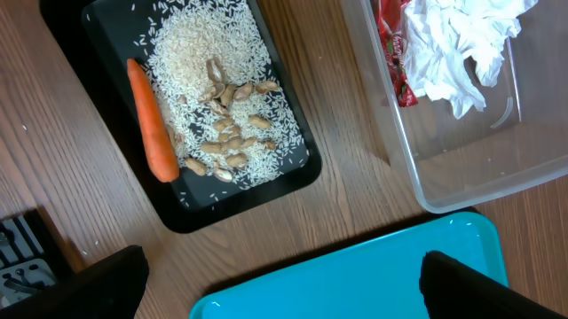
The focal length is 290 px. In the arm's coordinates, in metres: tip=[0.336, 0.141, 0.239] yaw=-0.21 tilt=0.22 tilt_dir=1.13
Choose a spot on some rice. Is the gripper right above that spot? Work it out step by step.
Rice: pixel (208, 30)
Where the gripper would land: (273, 139)
Offset right in the image ~ -0.069 m
Offset up in the image ~ 0.115 m
Image right, in the arm's axes = (cos(yaw), sin(yaw)) = (cos(-0.21), sin(-0.21)) = (0.978, -0.208)
Image up, in the arm's axes = (-sin(yaw), cos(yaw)) = (0.208, 0.978)
Move = offset right * image right + offset up * image up = -0.069 * (0.978, -0.208) + 0.115 * (0.208, 0.978) = (-0.044, 0.127) m
New position = tip + move = (0.336, 0.141) + (-0.044, 0.127) = (0.292, 0.268) m
Length of the move = sqrt((-0.044)**2 + 0.127**2) = 0.134 m
Lined up (within 0.02 m)? 0.134 >= 0.02, so no
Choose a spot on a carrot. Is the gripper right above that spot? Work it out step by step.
Carrot: pixel (161, 156)
Where the gripper would land: (273, 139)
Offset right in the image ~ -0.121 m
Offset up in the image ~ -0.016 m
Image right, in the arm's axes = (cos(yaw), sin(yaw)) = (cos(-0.21), sin(-0.21)) = (0.978, -0.208)
Image up, in the arm's axes = (-sin(yaw), cos(yaw)) = (0.208, 0.978)
Move = offset right * image right + offset up * image up = -0.121 * (0.978, -0.208) + (-0.016) * (0.208, 0.978) = (-0.122, 0.010) m
New position = tip + move = (0.336, 0.141) + (-0.122, 0.010) = (0.214, 0.151) m
Length of the move = sqrt((-0.122)**2 + 0.010**2) = 0.122 m
Lined up (within 0.02 m)? 0.122 >= 0.02, so no
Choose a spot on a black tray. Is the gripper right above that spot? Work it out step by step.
Black tray: pixel (101, 73)
Where the gripper would land: (273, 139)
Offset right in the image ~ -0.183 m
Offset up in the image ~ 0.070 m
Image right, in the arm's axes = (cos(yaw), sin(yaw)) = (cos(-0.21), sin(-0.21)) = (0.978, -0.208)
Image up, in the arm's axes = (-sin(yaw), cos(yaw)) = (0.208, 0.978)
Move = offset right * image right + offset up * image up = -0.183 * (0.978, -0.208) + 0.070 * (0.208, 0.978) = (-0.164, 0.107) m
New position = tip + move = (0.336, 0.141) + (-0.164, 0.107) = (0.172, 0.248) m
Length of the move = sqrt((-0.164)**2 + 0.107**2) = 0.196 m
Lined up (within 0.02 m)? 0.196 >= 0.02, so no
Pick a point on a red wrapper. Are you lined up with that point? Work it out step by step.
Red wrapper: pixel (391, 27)
Where the gripper would land: (273, 139)
Offset right in the image ~ 0.110 m
Offset up in the image ~ 0.116 m
Image right, in the arm's axes = (cos(yaw), sin(yaw)) = (cos(-0.21), sin(-0.21)) = (0.978, -0.208)
Image up, in the arm's axes = (-sin(yaw), cos(yaw)) = (0.208, 0.978)
Move = offset right * image right + offset up * image up = 0.110 * (0.978, -0.208) + 0.116 * (0.208, 0.978) = (0.132, 0.091) m
New position = tip + move = (0.336, 0.141) + (0.132, 0.091) = (0.468, 0.232) m
Length of the move = sqrt(0.132**2 + 0.091**2) = 0.160 m
Lined up (within 0.02 m)? 0.160 >= 0.02, so no
